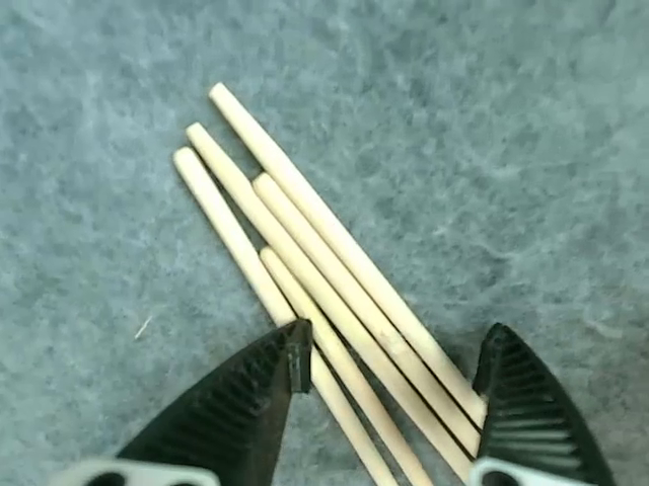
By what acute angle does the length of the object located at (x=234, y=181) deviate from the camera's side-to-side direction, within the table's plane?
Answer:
53 deg.
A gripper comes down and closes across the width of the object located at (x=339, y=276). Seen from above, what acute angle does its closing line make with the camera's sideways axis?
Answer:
42 deg.
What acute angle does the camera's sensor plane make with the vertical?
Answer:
69 deg.
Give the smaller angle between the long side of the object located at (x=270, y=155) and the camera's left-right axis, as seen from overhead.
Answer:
51 deg.
